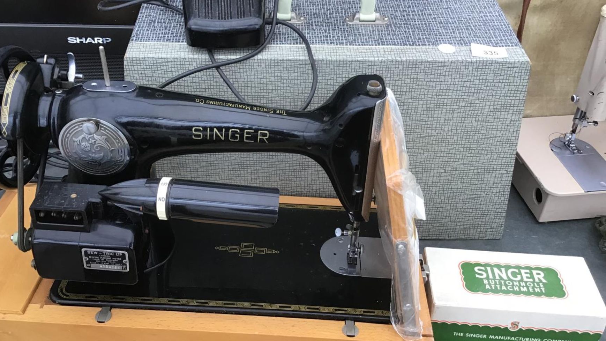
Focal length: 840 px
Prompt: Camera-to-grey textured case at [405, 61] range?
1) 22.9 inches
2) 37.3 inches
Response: 2

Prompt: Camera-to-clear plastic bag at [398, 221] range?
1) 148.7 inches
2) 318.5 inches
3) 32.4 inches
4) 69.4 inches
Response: 3

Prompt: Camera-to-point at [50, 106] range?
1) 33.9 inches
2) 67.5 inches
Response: 1

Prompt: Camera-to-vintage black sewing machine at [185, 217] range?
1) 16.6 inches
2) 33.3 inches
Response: 2

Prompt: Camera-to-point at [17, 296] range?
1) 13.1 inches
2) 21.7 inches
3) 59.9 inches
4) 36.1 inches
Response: 4

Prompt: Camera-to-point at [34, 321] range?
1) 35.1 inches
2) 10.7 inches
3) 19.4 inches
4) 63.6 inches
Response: 1

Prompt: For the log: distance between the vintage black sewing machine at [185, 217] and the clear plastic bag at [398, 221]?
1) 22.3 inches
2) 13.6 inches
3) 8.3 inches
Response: 3

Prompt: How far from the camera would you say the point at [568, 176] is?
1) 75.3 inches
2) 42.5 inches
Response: 2

